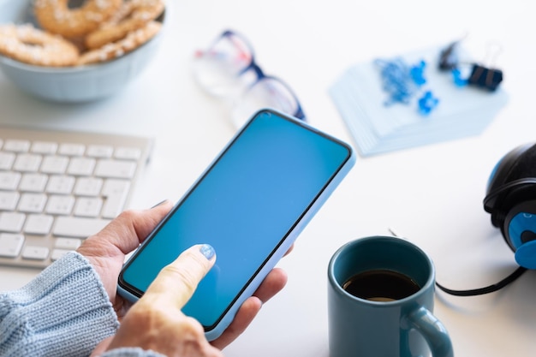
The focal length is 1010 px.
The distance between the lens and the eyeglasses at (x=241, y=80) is 884 millimetres.
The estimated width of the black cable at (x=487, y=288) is 5 millimetres.
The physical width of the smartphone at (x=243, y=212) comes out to 77 millimetres.
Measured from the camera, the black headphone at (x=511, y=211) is 681 millimetres away.
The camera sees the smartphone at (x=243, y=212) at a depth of 687 millimetres.
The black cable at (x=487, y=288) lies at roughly 686 millimetres from the camera.
